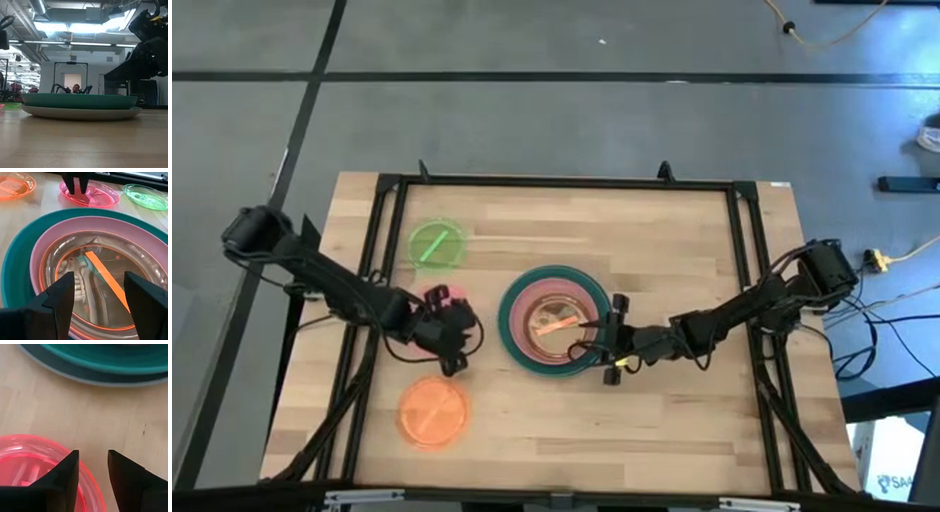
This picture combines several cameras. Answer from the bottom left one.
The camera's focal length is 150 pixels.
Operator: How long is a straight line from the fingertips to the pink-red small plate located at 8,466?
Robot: 9.2cm.
